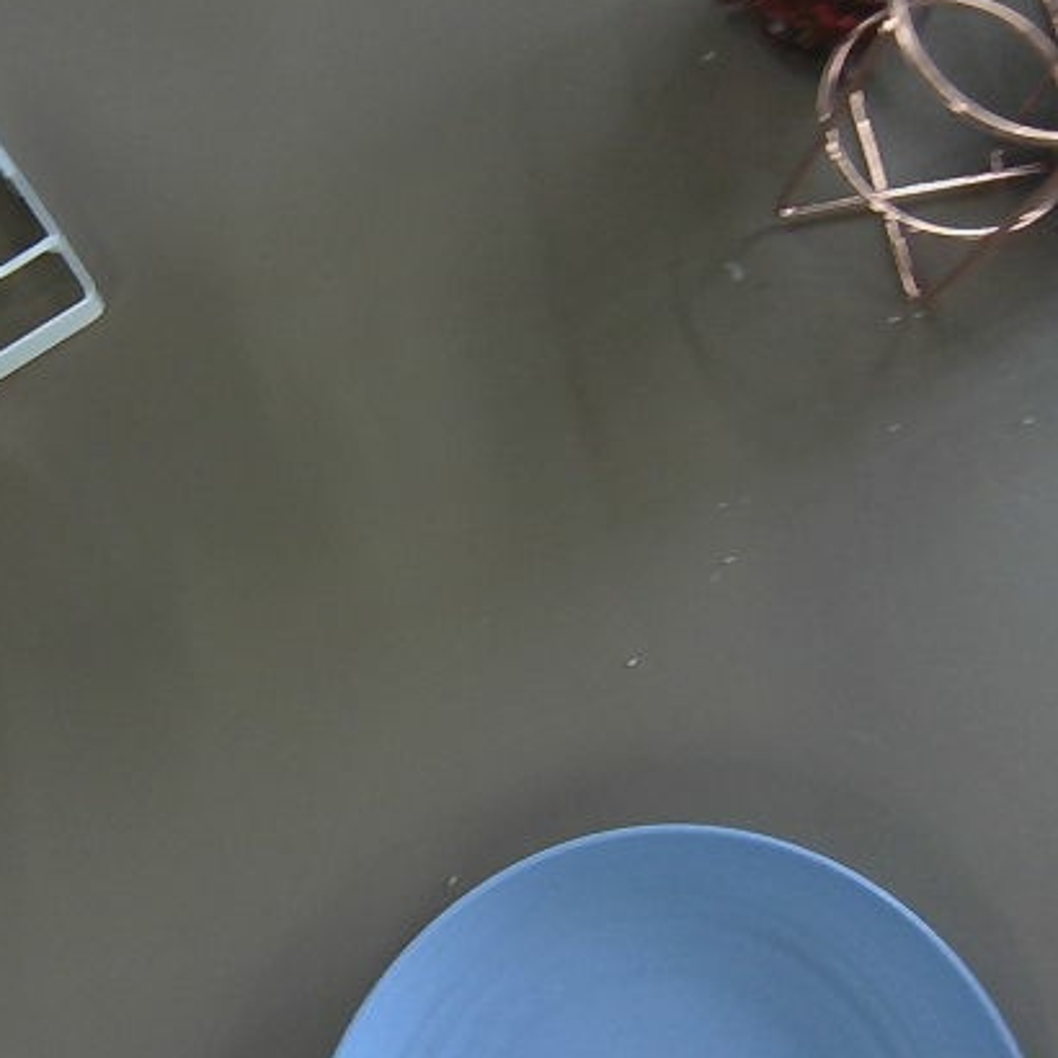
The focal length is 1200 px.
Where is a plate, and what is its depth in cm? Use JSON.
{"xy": [656, 981], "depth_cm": 38.3}
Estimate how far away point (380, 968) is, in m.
0.383
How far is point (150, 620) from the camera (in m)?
0.400
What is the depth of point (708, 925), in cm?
38.3
